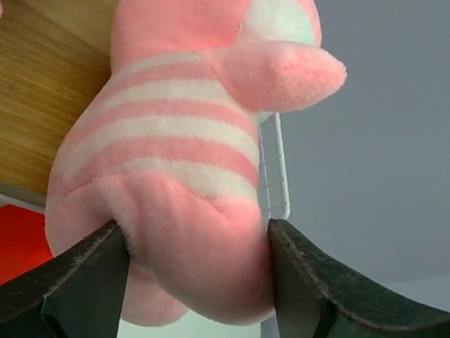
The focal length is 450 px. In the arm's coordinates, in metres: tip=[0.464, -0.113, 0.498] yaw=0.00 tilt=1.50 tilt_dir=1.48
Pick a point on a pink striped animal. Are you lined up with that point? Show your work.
Pink striped animal: at (179, 126)
Where the gripper would land if lowered straight down: (198, 226)
Error right in the image ≈ -0.026 m
Error up in the image ≈ 0.018 m
Image right, in the arm's axes = (cos(yaw), sin(yaw)) = (cos(0.00), sin(0.00)) = (1.000, 0.000)
Image up, in the arm's axes = (-sin(yaw), cos(yaw)) = (0.000, 1.000)
Move = error right · image right + error up · image up = -0.026 · (1.000, 0.000) + 0.018 · (0.000, 1.000) = (-0.026, 0.018) m
New position = tip + move = (0.464, -0.113) + (-0.026, 0.018) = (0.438, -0.095) m
Distance to move = √((-0.026)² + 0.018²) = 0.032 m
Lined up (within 0.02 m)? 0.032 ≥ 0.02, so no
